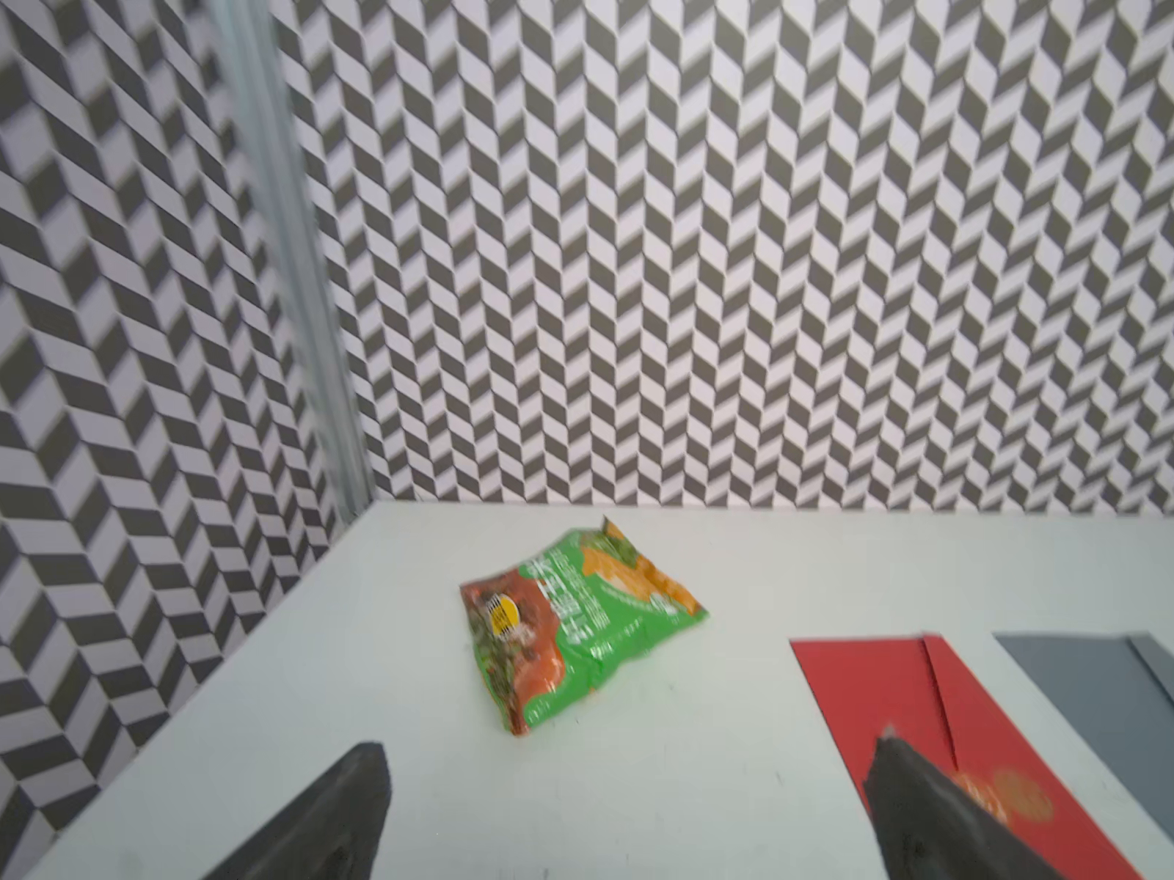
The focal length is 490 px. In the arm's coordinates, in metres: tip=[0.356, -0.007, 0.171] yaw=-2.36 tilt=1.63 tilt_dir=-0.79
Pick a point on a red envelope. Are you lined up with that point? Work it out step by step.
Red envelope: pixel (870, 684)
Going straight down, the gripper lands: below the picture
Offset right in the picture ≈ 0.173 m
Offset up in the picture ≈ 0.176 m
Picture right, in the arm's axes = (cos(yaw), sin(yaw)) = (cos(-2.36), sin(-2.36)) = (-0.710, -0.704)
Picture up, in the arm's axes = (-sin(yaw), cos(yaw)) = (0.704, -0.710)
Move = offset right × picture right + offset up × picture up = 0.173 × (-0.710, -0.704) + 0.176 × (0.704, -0.710) = (0.001, -0.247) m
Target = tip + move = (0.356, -0.007) + (0.001, -0.247) = (0.357, -0.254) m
Distance to move = √(0.001² + (-0.247)²) = 0.247 m
Lined up (within 0.02 m)? 0.247 ≥ 0.02, so no
